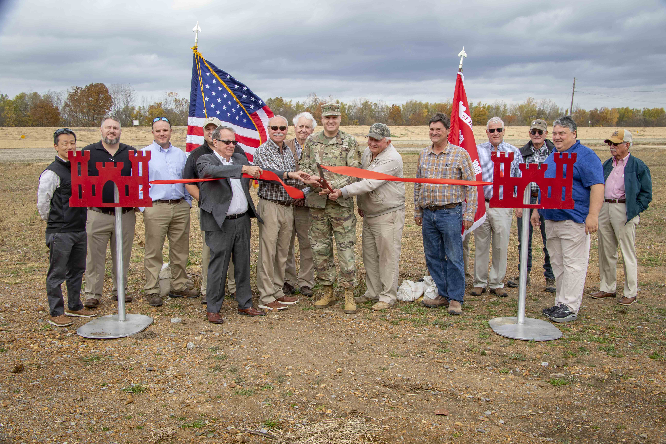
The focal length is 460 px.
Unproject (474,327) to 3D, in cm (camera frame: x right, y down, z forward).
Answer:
(167, 125, 545)

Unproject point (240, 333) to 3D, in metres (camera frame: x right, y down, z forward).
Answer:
(-1.06, 1.28, 5.30)

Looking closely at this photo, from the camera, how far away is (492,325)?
5.40 meters

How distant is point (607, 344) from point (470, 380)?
1.82 metres

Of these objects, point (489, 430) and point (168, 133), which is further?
point (168, 133)

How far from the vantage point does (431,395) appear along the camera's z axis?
3934mm

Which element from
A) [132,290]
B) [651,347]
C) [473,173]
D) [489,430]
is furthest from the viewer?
[132,290]

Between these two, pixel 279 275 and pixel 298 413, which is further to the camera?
pixel 279 275

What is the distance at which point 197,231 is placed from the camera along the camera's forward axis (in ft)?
35.9

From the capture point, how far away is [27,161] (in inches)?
989

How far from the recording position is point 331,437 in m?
3.28

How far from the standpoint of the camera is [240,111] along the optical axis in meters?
7.89

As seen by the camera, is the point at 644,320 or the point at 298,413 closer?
the point at 298,413

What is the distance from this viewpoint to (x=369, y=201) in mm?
5906

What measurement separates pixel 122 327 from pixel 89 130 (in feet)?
159

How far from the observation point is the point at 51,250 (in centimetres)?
521

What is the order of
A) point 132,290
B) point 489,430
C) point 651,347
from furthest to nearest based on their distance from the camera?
point 132,290
point 651,347
point 489,430

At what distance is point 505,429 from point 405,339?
1.80 m

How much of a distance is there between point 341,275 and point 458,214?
170 centimetres

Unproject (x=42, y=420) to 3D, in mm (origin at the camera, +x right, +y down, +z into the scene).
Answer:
(-2234, 1522, 3545)

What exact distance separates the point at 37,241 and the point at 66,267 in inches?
208

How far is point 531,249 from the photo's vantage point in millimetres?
7430

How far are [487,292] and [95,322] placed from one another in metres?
5.24
